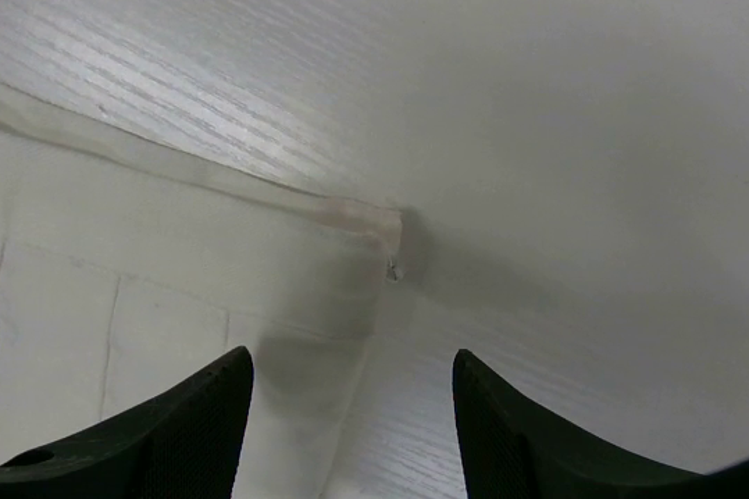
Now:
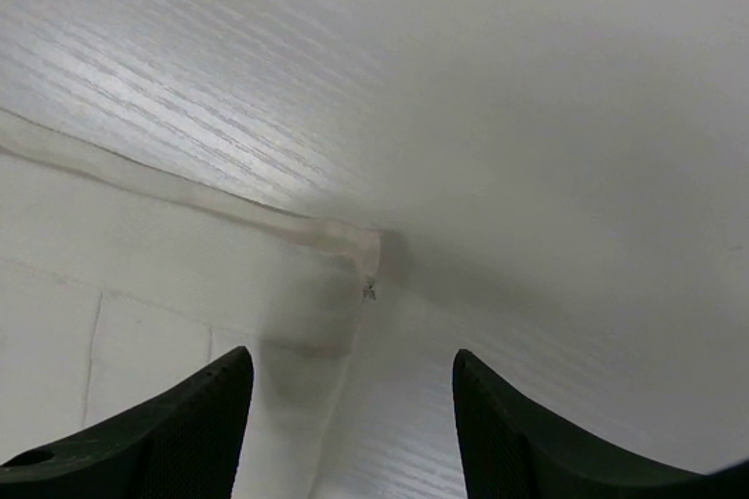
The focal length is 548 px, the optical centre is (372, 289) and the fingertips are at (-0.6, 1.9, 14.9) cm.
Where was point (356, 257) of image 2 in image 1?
[380, 236]
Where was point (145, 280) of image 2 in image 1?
[161, 263]
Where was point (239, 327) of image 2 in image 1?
[257, 311]
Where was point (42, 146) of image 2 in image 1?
[53, 126]
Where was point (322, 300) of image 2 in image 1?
[343, 281]
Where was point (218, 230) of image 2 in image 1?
[236, 211]
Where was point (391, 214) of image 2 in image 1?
[407, 195]
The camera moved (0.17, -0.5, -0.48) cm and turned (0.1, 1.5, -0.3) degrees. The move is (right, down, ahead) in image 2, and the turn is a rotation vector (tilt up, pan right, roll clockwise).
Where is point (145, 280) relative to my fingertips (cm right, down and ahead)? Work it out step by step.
In image 1: (161, 263)
Lens distortion: small
With the camera's turn undone = (161, 263) rotated by (-0.1, -1.5, 0.3) degrees = (145, 263)
Shift in y = 263 - 280 = -17 px
Pixels from centre = 263 - 289 = -26 px
Depth = (focal length · move down - pixels from centre · move ahead) / shift = (548 · (-0.5) - (-26) · (-0.48)) / (-17) = (-274 - 12.48) / (-17) = -286.48 / (-17) = 16.9 cm
Right of the camera = (x - centre x) · depth / focal length = (145 - 372) · 16.9 / 548 = -7.0 cm
Down from the camera = (y - centre y) · depth / focal length = (280 - 289) · 16.9 / 548 = -0.3 cm
From the fingertips = (right, down, depth) - fingertips = (-7.0, -0.3, 16.9) - (-0.6, 1.9, 14.9) = (-6.4, -2.2, 2.0) cm
Between the fingers? no
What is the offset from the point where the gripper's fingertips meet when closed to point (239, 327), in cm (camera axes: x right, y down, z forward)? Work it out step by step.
In image 1: (257, 311)
Lens distortion: small
With the camera's turn undone = (257, 311) rotated by (-0.1, -1.5, 0.3) degrees = (242, 311)
Shift in y = 311 - 327 = -16 px
Pixels from centre = 311 - 289 = 22 px
Depth = (focal length · move down - pixels from centre · move ahead) / shift = (548 · (-0.5) - 22 · (-0.48)) / (-16) = (-274 - (-10.56)) / (-16) = -263.44 / (-16) = 16.5 cm
Right of the camera = (x - centre x) · depth / focal length = (239 - 372) · 16.5 / 548 = -4.0 cm
Down from the camera = (y - centre y) · depth / focal length = (327 - 289) · 16.5 / 548 = 1.1 cm
From the fingertips = (right, down, depth) - fingertips = (-4.0, 1.1, 16.5) - (-0.6, 1.9, 14.9) = (-3.4, -0.8, 1.6) cm
Between the fingers? no
